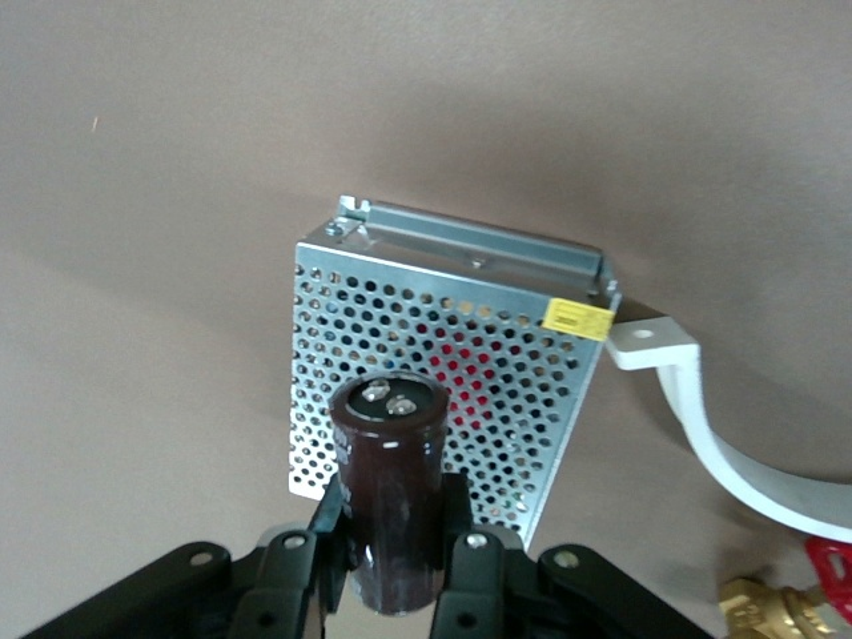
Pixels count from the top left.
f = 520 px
Input: The perforated metal box is how far from the camera?
a: 17 cm
b: 25 cm
c: 55 cm
d: 37 cm
Output: a
Input: Tell me how long the dark brown capacitor is, end to end.
a: 6 cm
b: 3 cm
c: 4 cm
d: 10 cm
Output: a
Input: Width of the dark brown capacitor greater than 7 cm?
a: No
b: Yes
Output: a
Input: Need depth of the dark brown capacitor from the camera.
a: 25 cm
b: 12 cm
c: 6 cm
Output: b
